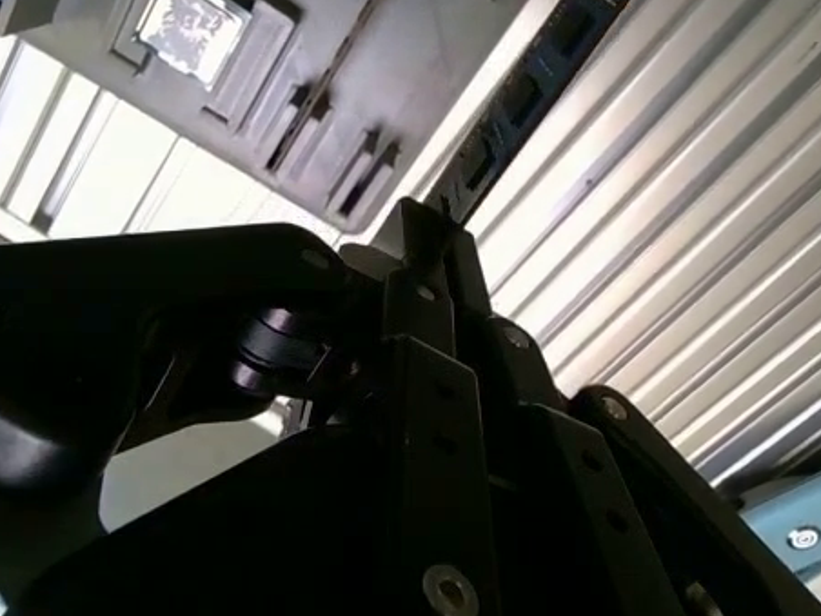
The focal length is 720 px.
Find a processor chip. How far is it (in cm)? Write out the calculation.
Pixel: (193, 28)
Endpoints: (153, 2), (231, 51)
Span in the image = √((231 - 153)² + (51 - 2)²) = 92 px
Real span ≈ 3.5 cm
Distance from the camera = focal length · real span / span in the image = 720 · 3.5 / 92 = 27.4 cm
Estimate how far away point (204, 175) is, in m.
0.334
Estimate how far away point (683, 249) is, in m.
0.337
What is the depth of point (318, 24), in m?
0.291
